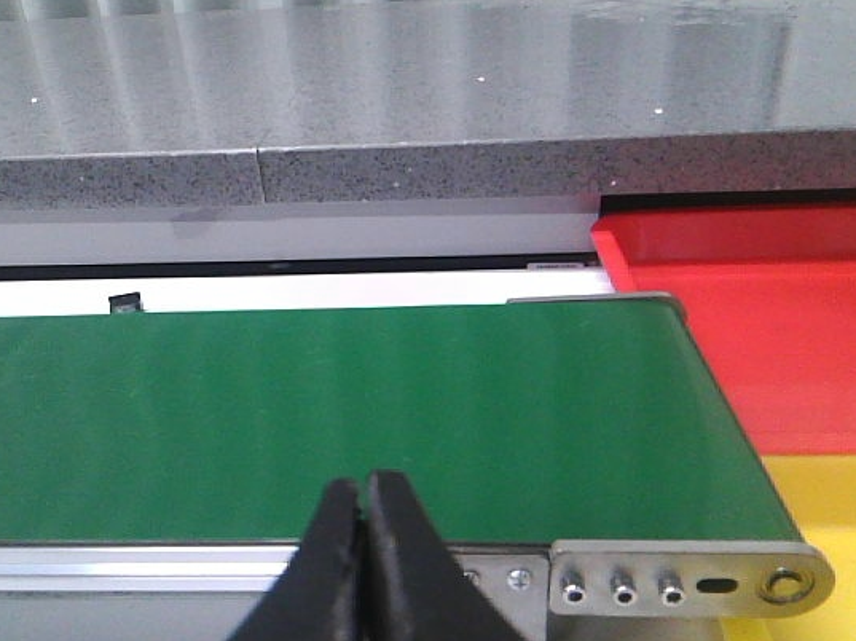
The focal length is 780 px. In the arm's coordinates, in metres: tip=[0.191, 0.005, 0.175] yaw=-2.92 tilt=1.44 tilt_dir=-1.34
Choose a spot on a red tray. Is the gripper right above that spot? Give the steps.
Red tray: at (794, 324)
Where the gripper would land: below the picture
Offset right in the picture ~ 0.231 m
Offset up in the picture ~ 0.316 m
Picture right, in the arm's axes = (cos(yaw), sin(yaw)) = (cos(-2.92), sin(-2.92)) = (-0.976, -0.220)
Picture up, in the arm's axes = (-sin(yaw), cos(yaw)) = (0.220, -0.976)
Move = offset right * picture right + offset up * picture up = 0.231 * (-0.976, -0.220) + 0.316 * (0.220, -0.976) = (-0.156, -0.359) m
New position = tip + move = (0.191, 0.005) + (-0.156, -0.359) = (0.035, -0.354) m
Length of the move = sqrt((-0.156)**2 + (-0.359)**2) = 0.391 m
Lined up (within 0.02 m)? 0.391 >= 0.02, so no
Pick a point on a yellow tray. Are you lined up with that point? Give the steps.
Yellow tray: at (828, 501)
Where the gripper would land: below the picture
Offset right in the picture ~ 0.171 m
Offset up in the picture ~ 0.164 m
Picture right, in the arm's axes = (cos(yaw), sin(yaw)) = (cos(-2.92), sin(-2.92)) = (-0.976, -0.220)
Picture up, in the arm's axes = (-sin(yaw), cos(yaw)) = (0.220, -0.976)
Move = offset right * picture right + offset up * picture up = 0.171 * (-0.976, -0.220) + 0.164 * (0.220, -0.976) = (-0.131, -0.198) m
New position = tip + move = (0.191, 0.005) + (-0.131, -0.198) = (0.060, -0.193) m
Length of the move = sqrt((-0.131)**2 + (-0.198)**2) = 0.237 m
Lined up (within 0.02 m)? 0.237 >= 0.02, so no
